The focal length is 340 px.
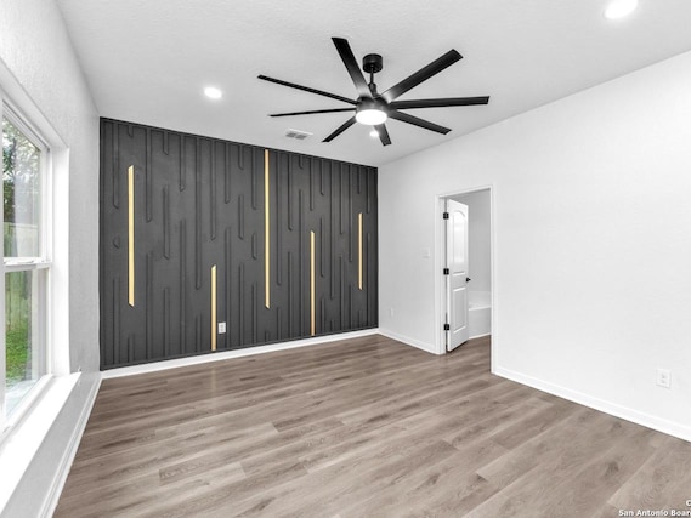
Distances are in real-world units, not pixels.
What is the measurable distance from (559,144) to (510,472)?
2.76m

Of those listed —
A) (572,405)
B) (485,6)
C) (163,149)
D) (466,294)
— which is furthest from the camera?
(466,294)

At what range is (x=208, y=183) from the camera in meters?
4.22

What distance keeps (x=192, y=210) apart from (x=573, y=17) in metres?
3.97

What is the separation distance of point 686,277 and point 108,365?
525 cm

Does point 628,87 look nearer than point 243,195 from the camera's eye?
Yes

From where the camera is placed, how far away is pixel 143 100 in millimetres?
3224

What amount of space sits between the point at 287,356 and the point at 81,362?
7.26ft

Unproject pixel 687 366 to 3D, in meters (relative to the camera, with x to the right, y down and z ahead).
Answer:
(2.44, 0.77, 2.28)

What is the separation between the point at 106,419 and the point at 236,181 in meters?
2.81

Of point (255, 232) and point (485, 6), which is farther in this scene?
point (255, 232)

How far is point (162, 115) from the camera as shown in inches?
141

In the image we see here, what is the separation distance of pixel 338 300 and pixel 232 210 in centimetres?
199

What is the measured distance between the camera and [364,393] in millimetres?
3209

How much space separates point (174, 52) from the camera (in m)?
2.47

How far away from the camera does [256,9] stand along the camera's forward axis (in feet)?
6.67

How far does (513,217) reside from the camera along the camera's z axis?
3450 mm

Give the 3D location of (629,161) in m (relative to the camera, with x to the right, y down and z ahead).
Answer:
(2.28, -0.78, 2.59)

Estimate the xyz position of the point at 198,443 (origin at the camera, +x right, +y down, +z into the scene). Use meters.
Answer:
(-1.03, 1.30, 2.43)

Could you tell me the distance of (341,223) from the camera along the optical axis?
17.0 feet

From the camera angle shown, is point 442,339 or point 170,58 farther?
point 442,339

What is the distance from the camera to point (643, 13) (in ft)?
6.39

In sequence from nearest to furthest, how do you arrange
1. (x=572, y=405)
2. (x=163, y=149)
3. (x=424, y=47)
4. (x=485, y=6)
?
(x=485, y=6), (x=424, y=47), (x=572, y=405), (x=163, y=149)
